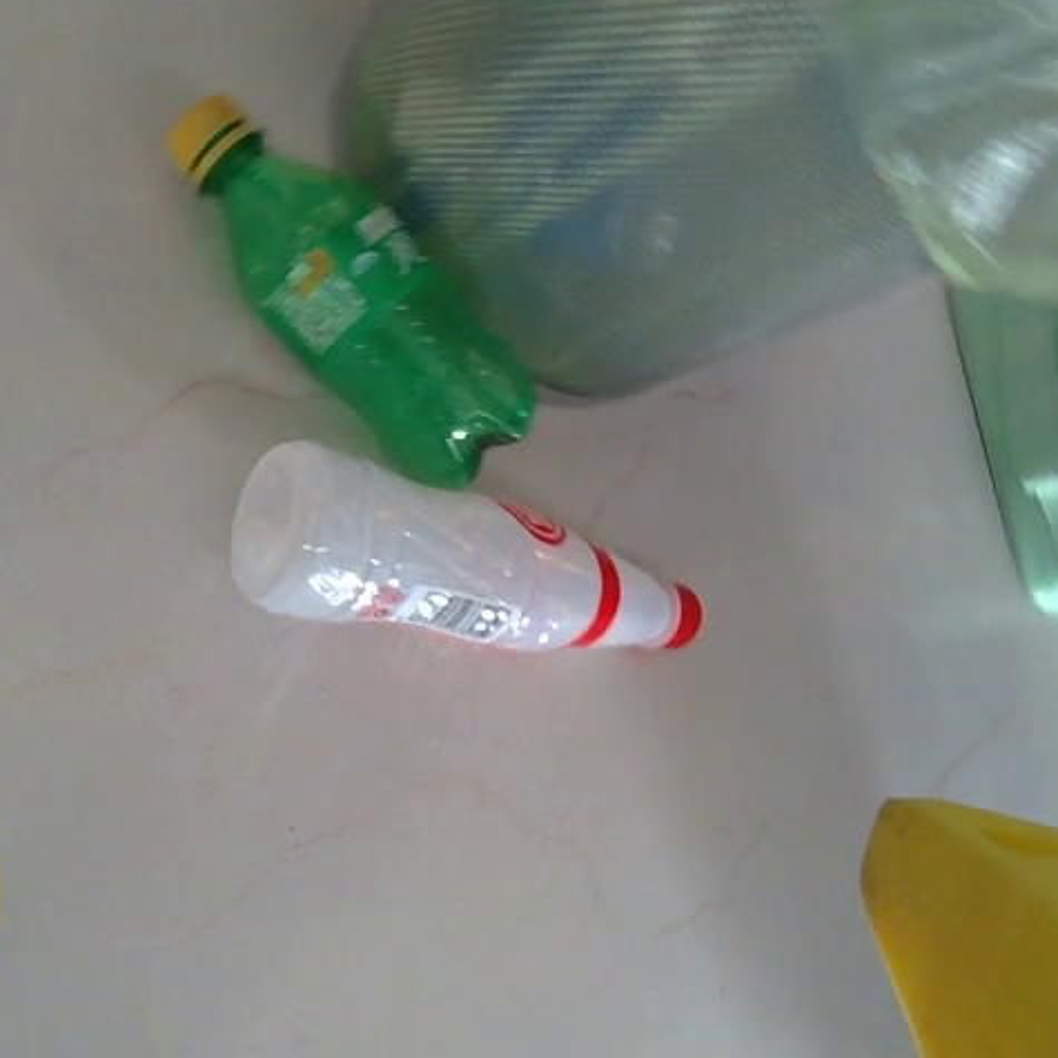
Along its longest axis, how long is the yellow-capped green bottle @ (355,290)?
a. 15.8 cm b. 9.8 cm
a
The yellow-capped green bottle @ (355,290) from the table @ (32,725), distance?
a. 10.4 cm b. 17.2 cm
b
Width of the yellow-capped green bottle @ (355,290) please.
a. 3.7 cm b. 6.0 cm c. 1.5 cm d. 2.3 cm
b
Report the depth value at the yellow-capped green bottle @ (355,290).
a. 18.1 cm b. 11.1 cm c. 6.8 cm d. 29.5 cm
d
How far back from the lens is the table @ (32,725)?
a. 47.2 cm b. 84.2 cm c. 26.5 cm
c
